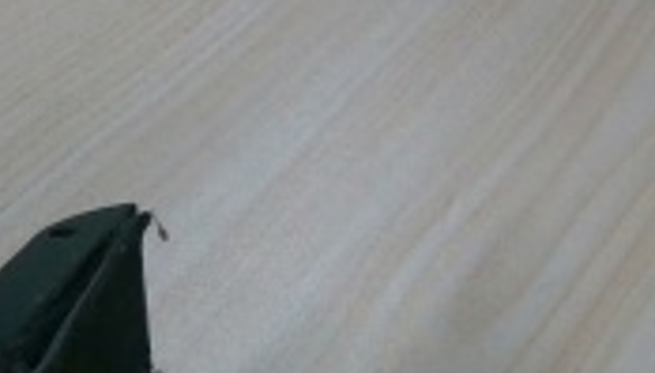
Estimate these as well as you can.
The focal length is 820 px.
[request] depth from camera for the surface at (159, 333)
(in cm) Round it. Number only.
[reply] 13
[request] Depth estimate for the surface at (653, 160), please. (in cm) Round it. Number only.
[reply] 17
[request] Check whether the distance from the camera to the surface at (495, 284) is below 20 cm. (Y/N)
[reply] Y
[request] Please tell me the depth of the surface at (423, 307) as seen from the camera. (in cm) Round it. Number only.
[reply] 14
[request] camera to the surface at (604, 224) distance pls
(in cm) Round it. Number only.
[reply] 16
